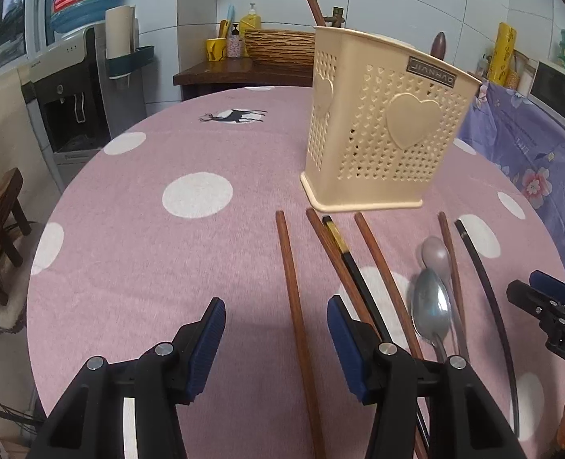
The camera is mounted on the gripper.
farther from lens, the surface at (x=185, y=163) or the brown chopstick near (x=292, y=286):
the surface at (x=185, y=163)
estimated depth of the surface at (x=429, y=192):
27 cm
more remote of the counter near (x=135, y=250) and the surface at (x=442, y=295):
the counter near (x=135, y=250)
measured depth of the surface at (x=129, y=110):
68 cm
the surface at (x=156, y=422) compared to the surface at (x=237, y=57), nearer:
the surface at (x=156, y=422)
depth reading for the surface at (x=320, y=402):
11 cm
